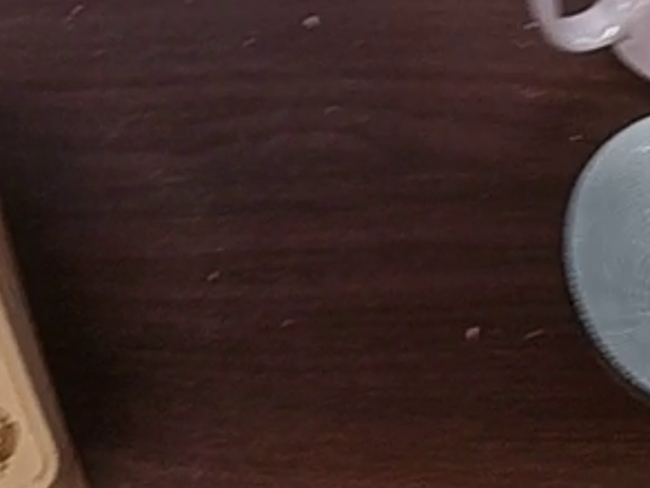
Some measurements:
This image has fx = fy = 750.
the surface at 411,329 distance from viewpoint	28 cm
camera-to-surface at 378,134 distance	32 cm
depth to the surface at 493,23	34 cm
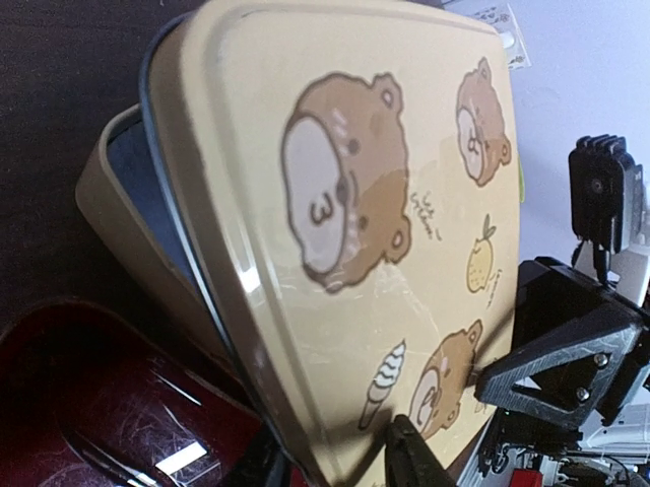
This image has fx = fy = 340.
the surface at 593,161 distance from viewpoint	12 cm
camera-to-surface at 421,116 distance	7 cm
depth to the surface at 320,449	7 cm
